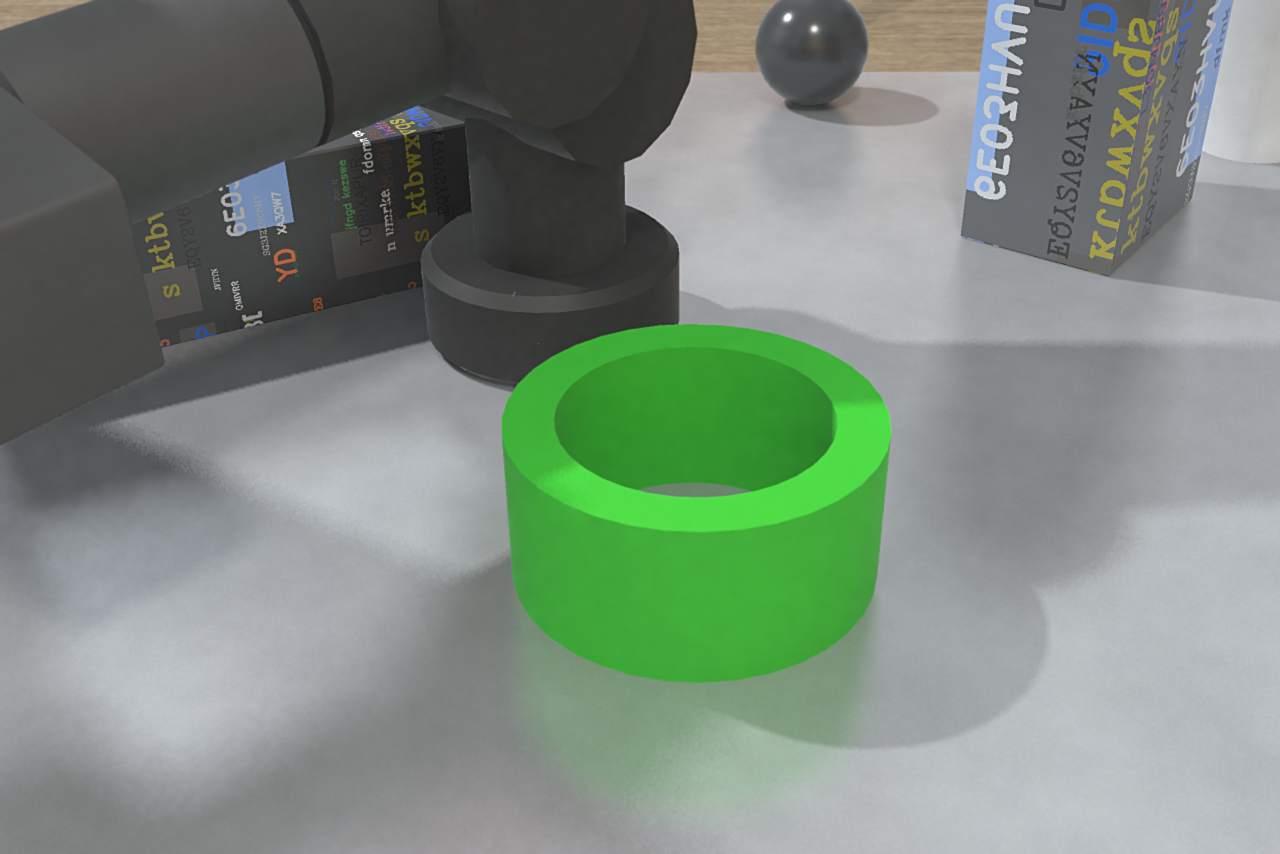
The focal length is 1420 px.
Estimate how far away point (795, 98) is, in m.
0.708
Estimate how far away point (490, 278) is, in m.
0.481
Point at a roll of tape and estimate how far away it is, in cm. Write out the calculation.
Location: (693, 553)
Opposite edges: (507, 503), (884, 503)
Size in pixels = 884 - 507 = 377 px
Actual size: about 9.8 cm
Depth = focal length * actual size / size in pixels = 1420 * 9.8 / 377 = 36.9 cm
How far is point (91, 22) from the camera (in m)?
0.336
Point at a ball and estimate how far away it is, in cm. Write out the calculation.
Location: (811, 49)
Opposite edges: (755, 52), (867, 52)
Size in pixels = 867 - 755 = 112 px
Actual size: about 5.5 cm
Depth = focal length * actual size / size in pixels = 1420 * 5.5 / 112 = 69.7 cm
